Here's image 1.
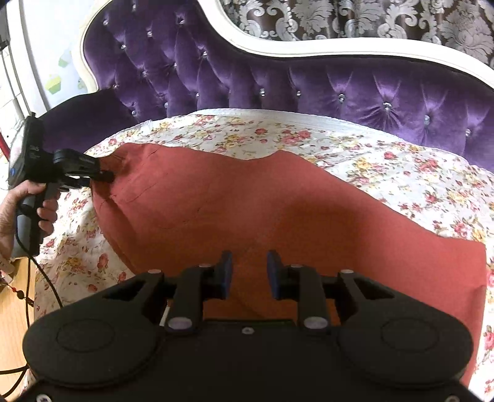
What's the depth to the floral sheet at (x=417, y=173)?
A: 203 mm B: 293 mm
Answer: B
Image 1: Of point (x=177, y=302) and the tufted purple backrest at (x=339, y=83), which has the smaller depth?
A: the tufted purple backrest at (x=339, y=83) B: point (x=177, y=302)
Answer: B
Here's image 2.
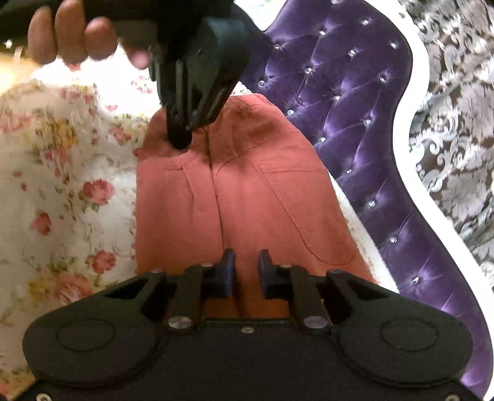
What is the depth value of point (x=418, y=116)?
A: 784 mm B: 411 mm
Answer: B
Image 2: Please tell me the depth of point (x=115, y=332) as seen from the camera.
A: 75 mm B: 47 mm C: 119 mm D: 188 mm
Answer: B
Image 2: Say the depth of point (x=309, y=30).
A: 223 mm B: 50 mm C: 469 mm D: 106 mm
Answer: C
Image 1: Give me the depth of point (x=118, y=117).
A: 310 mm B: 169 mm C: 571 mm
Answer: C
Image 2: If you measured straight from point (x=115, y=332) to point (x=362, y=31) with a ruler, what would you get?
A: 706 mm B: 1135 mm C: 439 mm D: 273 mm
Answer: A
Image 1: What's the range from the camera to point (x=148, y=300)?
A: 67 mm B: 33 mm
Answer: A
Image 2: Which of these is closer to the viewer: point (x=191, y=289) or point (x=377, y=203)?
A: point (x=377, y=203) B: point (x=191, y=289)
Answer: B
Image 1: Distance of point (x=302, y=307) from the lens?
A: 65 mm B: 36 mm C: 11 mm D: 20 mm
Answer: A
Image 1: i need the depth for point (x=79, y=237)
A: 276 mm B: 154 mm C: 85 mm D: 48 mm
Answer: A
